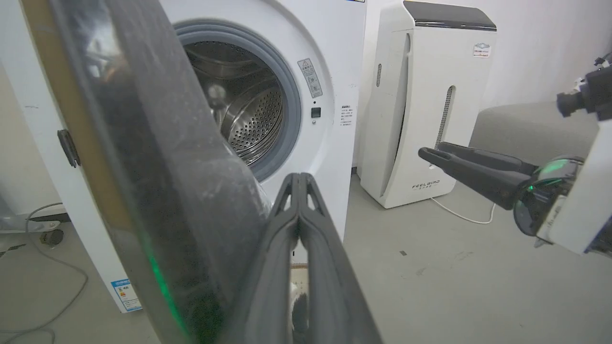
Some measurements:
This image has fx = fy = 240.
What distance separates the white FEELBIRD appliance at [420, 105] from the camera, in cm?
roughly 77.6 centimeters
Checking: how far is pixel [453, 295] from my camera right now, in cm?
roughly 63.1 centimeters
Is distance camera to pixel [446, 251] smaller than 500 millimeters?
no
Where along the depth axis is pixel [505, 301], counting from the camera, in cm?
roughly 60.6 centimeters
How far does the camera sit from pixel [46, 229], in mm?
roughly 810 millimeters
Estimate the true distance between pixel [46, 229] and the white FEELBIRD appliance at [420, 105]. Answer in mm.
roughly 1409 millimeters
